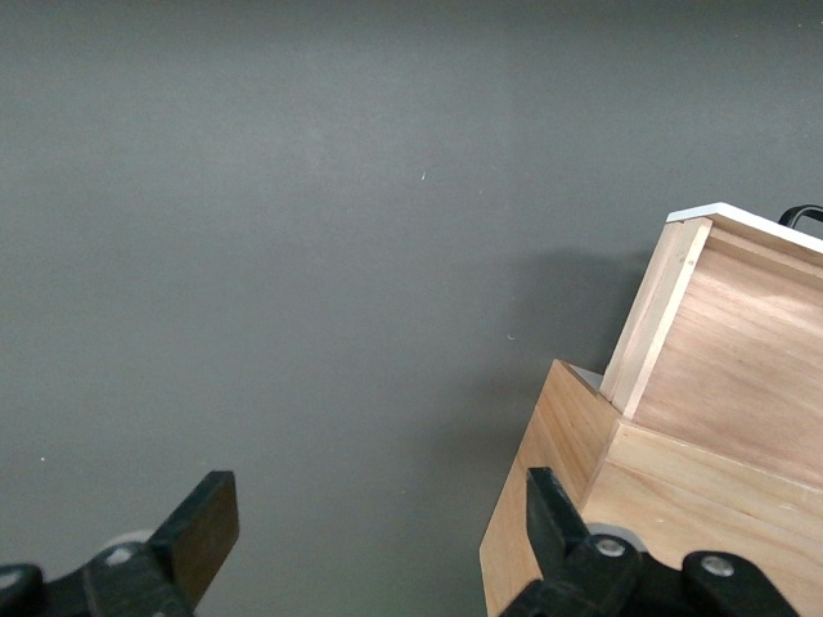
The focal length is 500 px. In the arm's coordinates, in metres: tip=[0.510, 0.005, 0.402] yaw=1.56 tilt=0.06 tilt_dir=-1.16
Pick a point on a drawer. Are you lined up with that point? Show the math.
Drawer: pixel (746, 347)
Spot straight below the gripper: (427, 327)
Gap right in the picture ≈ 0.290 m
Gap up in the picture ≈ -0.004 m
Picture right, in the arm's axes = (cos(yaw), sin(yaw)) = (cos(1.56), sin(1.56)) = (0.011, 1.000)
Picture up, in the arm's axes = (-sin(yaw), cos(yaw)) = (-1.000, 0.011)
Move = gap right × picture right + gap up × picture up = 0.290 × (0.011, 1.000) + (-0.004) × (-1.000, 0.011) = (0.007, 0.290) m
Target = tip + move = (0.510, 0.005) + (0.007, 0.290) = (0.517, 0.295) m
Distance to move = √(0.007² + 0.290²) = 0.290 m
Lined up (within 0.02 m)? 0.290 ≥ 0.02, so no
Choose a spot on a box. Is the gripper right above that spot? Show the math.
Box: pixel (669, 494)
Spot straight below the gripper: (427, 327)
Gap right in the picture ≈ 0.187 m
Gap up in the picture ≈ -0.097 m
Picture right, in the arm's axes = (cos(yaw), sin(yaw)) = (cos(1.56), sin(1.56)) = (0.011, 1.000)
Picture up, in the arm's axes = (-sin(yaw), cos(yaw)) = (-1.000, 0.011)
Move = gap right × picture right + gap up × picture up = 0.187 × (0.011, 1.000) + (-0.097) × (-1.000, 0.011) = (0.099, 0.186) m
Target = tip + move = (0.510, 0.005) + (0.099, 0.186) = (0.609, 0.191) m
Distance to move = √(0.099² + 0.186²) = 0.211 m
Lined up (within 0.02 m)? 0.211 ≥ 0.02, so no
